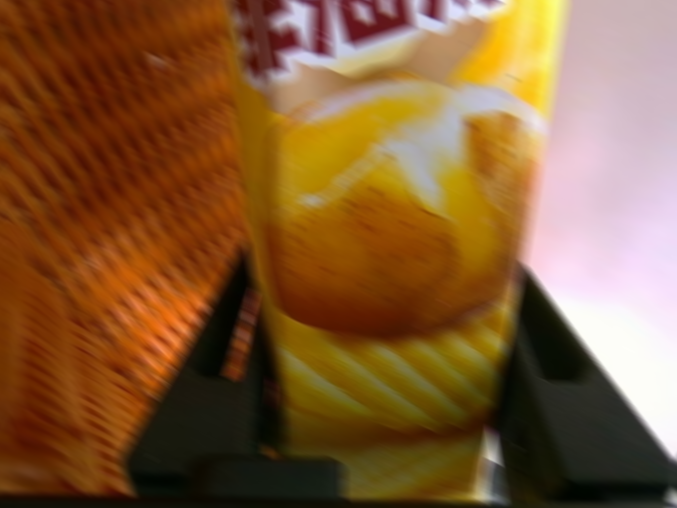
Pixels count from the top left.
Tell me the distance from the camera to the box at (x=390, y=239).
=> 7.5 centimeters
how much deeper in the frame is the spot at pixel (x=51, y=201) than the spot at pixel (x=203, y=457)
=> 7.0 centimeters
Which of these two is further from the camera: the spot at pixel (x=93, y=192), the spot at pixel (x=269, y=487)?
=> the spot at pixel (x=93, y=192)
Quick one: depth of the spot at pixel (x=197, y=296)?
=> 18.6 centimeters
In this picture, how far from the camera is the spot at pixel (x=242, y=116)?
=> 7.6 centimeters
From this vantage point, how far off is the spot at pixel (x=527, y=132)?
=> 7.0 centimeters
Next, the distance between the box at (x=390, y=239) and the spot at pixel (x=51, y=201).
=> 11.5 centimeters
